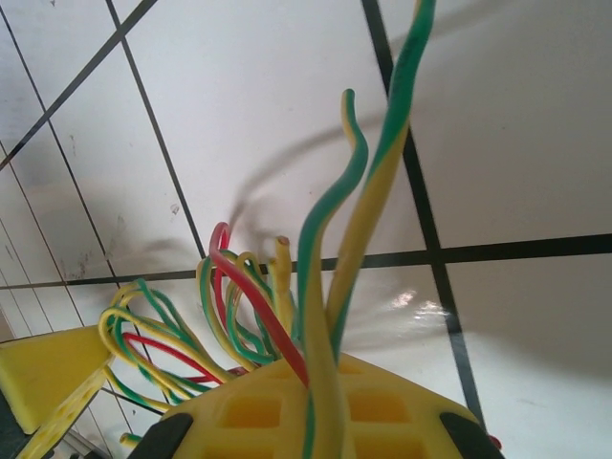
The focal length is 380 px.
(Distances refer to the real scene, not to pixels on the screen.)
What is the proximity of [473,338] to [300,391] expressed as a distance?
2.03 inches

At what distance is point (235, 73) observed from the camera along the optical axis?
11.6cm

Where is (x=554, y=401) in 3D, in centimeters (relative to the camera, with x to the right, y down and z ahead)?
(5.9, 4.0, 8.9)

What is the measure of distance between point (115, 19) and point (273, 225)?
102mm

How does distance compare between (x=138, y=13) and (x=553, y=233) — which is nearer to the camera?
(x=553, y=233)

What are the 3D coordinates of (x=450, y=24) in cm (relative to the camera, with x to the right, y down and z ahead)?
(3.0, -4.3, 7.7)

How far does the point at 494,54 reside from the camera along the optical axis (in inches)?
2.90

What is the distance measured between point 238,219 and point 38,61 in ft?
0.497

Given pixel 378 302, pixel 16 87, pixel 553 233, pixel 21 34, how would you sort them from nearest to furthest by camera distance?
pixel 553 233
pixel 378 302
pixel 21 34
pixel 16 87

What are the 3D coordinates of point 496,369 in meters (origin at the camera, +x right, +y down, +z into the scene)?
(0.049, 0.035, 0.096)

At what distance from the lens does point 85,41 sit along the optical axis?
0.160m

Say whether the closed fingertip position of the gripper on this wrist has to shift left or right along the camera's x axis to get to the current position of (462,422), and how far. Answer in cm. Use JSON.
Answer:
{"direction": "right", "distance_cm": 2.3}

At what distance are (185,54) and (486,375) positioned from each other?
5.27 inches

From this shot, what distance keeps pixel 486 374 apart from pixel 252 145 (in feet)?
0.309

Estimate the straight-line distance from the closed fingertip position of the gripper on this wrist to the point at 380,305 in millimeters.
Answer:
30

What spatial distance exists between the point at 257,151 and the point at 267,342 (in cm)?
7.4

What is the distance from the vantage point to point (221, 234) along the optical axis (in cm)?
14.2

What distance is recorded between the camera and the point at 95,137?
7.24 inches

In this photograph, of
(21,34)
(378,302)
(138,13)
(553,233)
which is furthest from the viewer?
(21,34)

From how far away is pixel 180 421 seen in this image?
0.061m

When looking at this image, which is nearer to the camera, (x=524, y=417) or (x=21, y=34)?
(x=524, y=417)

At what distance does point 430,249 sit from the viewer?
0.096 metres

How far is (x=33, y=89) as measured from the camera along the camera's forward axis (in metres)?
0.208

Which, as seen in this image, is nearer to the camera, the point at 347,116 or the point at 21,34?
the point at 347,116

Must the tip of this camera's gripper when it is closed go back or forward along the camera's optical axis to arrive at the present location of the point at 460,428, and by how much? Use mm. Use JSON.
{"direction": "back", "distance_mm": 35}

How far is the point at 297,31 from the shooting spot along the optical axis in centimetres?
9.8

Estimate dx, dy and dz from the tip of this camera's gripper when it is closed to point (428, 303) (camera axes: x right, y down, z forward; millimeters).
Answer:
(31, -16, 8)
